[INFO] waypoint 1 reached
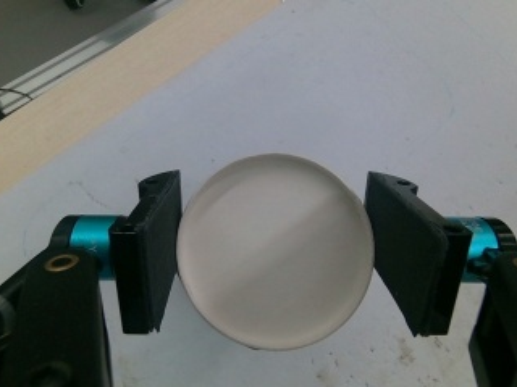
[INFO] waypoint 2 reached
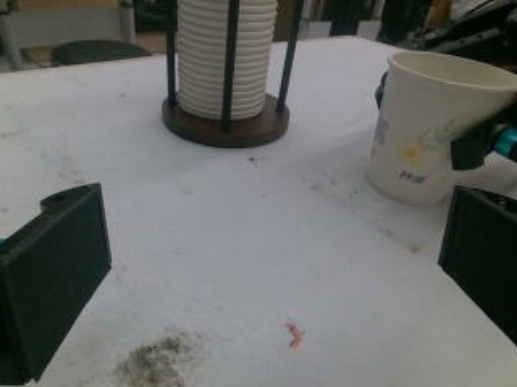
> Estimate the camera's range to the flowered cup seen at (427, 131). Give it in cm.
About 20.1 cm.
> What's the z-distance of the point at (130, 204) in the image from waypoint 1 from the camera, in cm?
Depth: 30.7 cm.
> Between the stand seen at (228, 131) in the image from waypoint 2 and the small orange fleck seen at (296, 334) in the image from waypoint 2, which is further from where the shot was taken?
Probably the stand.
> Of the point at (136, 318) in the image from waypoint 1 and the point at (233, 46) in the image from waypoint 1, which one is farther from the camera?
The more distant is the point at (233, 46) in the image from waypoint 1.
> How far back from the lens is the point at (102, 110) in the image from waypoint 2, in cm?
Around 29.0 cm.
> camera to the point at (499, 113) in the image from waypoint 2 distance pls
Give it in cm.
19.5 cm, roughly.
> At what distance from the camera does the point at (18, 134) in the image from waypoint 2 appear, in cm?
Looks like 24.3 cm.
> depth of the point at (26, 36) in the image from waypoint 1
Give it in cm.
About 102.5 cm from the camera.
